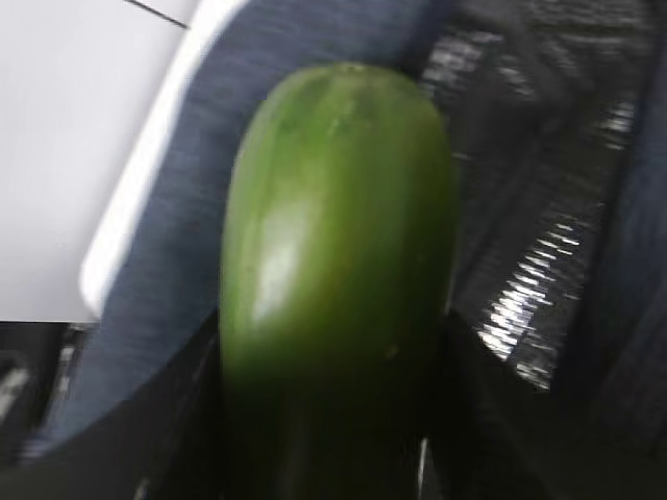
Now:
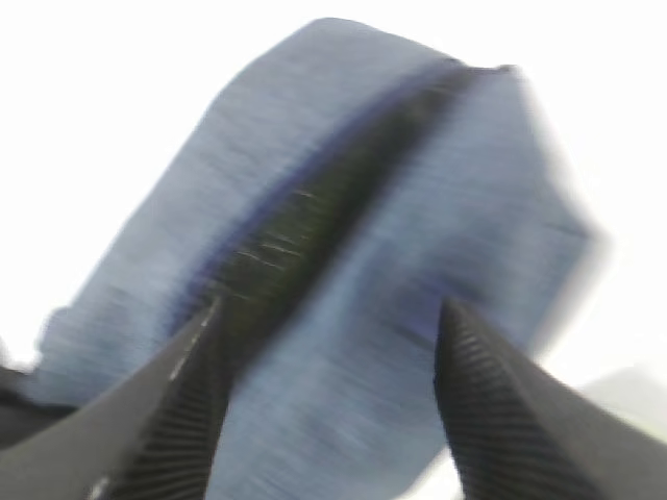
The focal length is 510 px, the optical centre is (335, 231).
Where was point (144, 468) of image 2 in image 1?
on the gripper
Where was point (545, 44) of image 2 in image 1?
out of view
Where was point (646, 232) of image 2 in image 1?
out of view
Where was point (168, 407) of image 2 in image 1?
on the gripper
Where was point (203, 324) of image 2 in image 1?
on the gripper
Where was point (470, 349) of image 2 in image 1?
on the gripper
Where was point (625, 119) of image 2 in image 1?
out of view
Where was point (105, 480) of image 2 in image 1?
on the gripper
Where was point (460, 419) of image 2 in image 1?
on the gripper
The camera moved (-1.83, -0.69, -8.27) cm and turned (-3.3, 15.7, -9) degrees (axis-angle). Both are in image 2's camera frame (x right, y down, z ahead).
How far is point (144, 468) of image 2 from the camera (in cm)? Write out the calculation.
Same point in image 1: it moves with the camera, so can't triangulate
Estimated depth ≈ 7.0 cm
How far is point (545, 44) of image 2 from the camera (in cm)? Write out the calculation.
Same point in image 1: out of view, so can't triangulate
Estimated depth ≈ 31.9 cm
